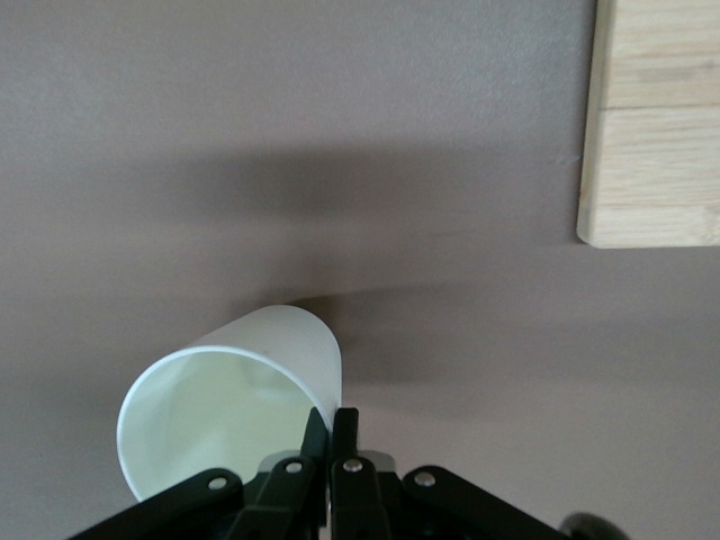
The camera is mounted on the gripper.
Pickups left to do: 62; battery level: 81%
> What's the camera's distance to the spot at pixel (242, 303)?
about 22.0 centimetres
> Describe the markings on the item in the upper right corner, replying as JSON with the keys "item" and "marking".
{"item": "wooden board", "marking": "fine wood grain streaks with a horizontal seam line"}
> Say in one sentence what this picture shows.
A black gripper is next to a white cup on a grey surface, with part of a wooden board in the upper right corner.
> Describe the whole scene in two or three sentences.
The view looks down on a plain grey surface with soft shadows across it. A white, open-topped cup stands toward the lower left, with the black fingers of a gripper in front of it at the bottom edge. The corner of a pale wooden board enters the frame at the upper right.
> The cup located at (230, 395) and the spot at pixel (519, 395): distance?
about 14.4 centimetres
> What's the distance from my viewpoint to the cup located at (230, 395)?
about 20.8 centimetres
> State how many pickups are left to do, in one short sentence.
There are 62 pickups left to do.
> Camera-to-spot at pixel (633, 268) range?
about 19.4 centimetres
